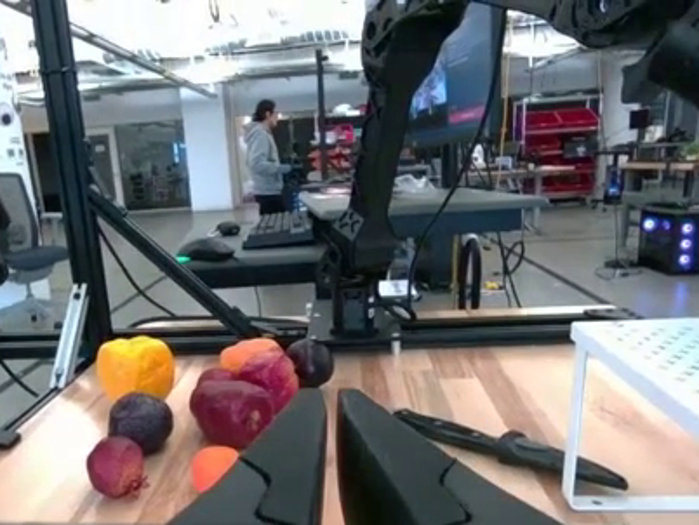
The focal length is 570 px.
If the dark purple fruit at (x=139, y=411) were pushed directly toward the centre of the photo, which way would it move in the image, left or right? Right.
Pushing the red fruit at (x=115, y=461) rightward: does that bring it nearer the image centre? Yes.
